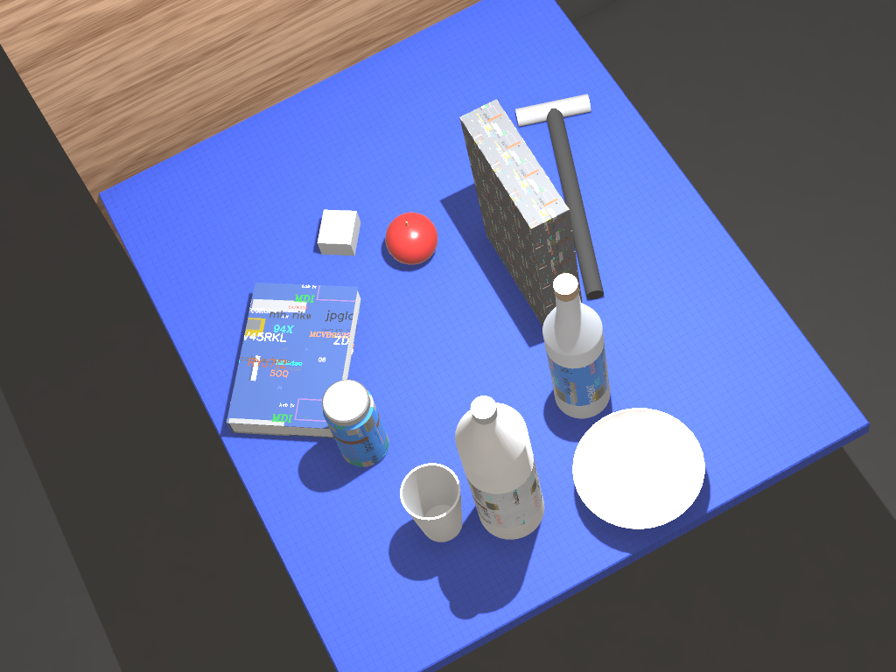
The scene depth at the bowl near [638, 468] is 219 centimetres.
Relative to the camera, the jar near [355, 423] sits at a depth of 214 centimetres.
The box near [519, 206] lies at roughly 207 centimetres from the camera.
As far as I can tell, the surface at [883, 43] is 324 centimetres from the camera.
